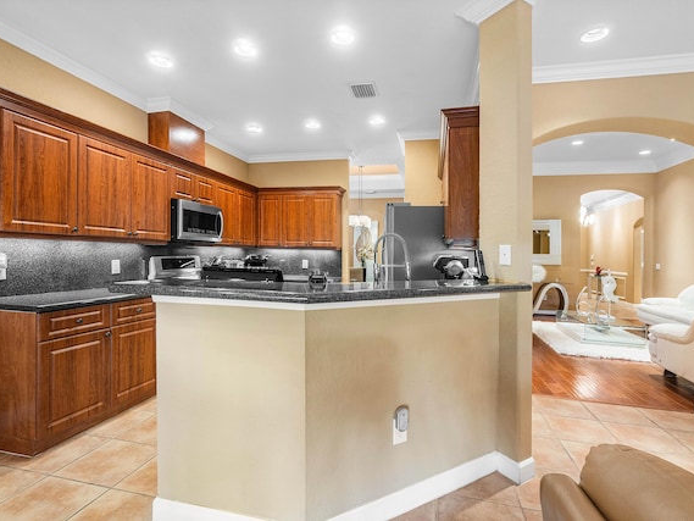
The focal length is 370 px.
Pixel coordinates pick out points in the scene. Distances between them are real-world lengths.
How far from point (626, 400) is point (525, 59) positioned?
3012 mm

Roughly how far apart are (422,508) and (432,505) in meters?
0.06

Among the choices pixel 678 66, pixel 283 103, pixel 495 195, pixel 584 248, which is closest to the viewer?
pixel 495 195

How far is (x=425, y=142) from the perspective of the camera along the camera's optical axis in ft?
16.5

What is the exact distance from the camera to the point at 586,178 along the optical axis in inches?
292

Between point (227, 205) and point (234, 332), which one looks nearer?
point (234, 332)

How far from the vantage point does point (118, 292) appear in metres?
1.62

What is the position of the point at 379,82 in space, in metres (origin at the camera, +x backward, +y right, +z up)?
(-3.53, 0.31, 1.70)

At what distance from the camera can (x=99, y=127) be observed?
298 cm

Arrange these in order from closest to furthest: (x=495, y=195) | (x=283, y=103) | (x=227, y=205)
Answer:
(x=495, y=195) → (x=283, y=103) → (x=227, y=205)

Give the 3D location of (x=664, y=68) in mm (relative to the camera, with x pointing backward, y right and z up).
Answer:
(-2838, 2424, 1464)

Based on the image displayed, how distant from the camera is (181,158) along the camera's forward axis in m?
3.99

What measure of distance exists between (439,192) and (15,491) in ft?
15.7

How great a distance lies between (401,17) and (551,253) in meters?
6.52

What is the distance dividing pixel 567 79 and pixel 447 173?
128cm

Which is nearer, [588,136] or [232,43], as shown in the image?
[232,43]

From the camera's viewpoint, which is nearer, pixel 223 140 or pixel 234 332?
pixel 234 332

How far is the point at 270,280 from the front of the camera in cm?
317

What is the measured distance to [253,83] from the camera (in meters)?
3.57

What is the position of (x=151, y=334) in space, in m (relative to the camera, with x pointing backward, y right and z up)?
(-3.23, -1.71, -0.65)

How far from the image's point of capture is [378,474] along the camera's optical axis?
68.0 inches

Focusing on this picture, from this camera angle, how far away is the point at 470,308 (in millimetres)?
2023

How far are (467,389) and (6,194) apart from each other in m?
3.11
